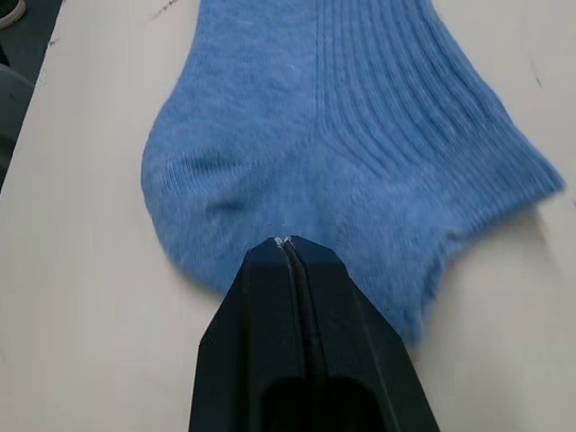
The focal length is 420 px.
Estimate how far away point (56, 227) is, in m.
0.12
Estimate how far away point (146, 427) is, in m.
0.09
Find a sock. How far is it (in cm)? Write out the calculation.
Position in the image: (329, 118)
Edge pixels: (176, 88), (561, 182)
Size in pixels = sqrt((561 - 176)^2 + (182 - 88)^2) = 396 px
Real size: about 10.9 cm
Distance from the camera = focal length * real size / size in pixels = 420 * 10.9 / 396 = 11.6 cm
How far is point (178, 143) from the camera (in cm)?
11.5
